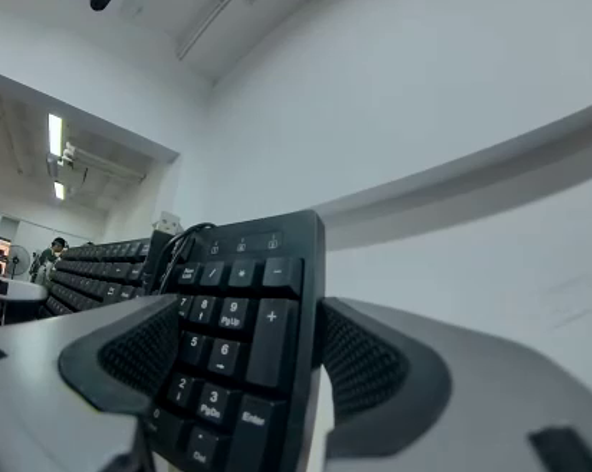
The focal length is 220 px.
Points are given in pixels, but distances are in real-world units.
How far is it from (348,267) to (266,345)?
1.554 ft

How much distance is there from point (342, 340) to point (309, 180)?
52.4 centimetres

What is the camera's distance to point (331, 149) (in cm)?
52.5

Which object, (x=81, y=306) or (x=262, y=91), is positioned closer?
(x=81, y=306)

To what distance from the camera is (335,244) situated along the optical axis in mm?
550

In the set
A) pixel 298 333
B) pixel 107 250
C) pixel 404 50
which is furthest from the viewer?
pixel 404 50

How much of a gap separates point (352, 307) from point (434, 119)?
0.473 m

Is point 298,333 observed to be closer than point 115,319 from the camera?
No

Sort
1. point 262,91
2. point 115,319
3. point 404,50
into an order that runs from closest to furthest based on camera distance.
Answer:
point 115,319 < point 404,50 < point 262,91

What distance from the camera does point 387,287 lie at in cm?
48.4

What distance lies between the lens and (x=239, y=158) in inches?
28.84

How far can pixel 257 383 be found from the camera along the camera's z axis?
7.3 cm

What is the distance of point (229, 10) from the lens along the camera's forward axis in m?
0.647

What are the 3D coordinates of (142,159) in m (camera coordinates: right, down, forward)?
(-0.883, -0.426, 1.002)

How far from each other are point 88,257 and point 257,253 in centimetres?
14.3

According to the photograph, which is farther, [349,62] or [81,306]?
[349,62]

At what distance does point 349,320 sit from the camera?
7.9cm

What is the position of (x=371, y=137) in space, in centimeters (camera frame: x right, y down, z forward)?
(18.0, -21.7, 46.4)

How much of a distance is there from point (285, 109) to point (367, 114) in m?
0.271

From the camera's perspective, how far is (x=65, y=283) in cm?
11.7

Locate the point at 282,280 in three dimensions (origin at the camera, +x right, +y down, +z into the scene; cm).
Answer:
(-0.5, 1.9, 9.1)

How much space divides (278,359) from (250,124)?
775 millimetres

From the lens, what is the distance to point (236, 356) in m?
0.080
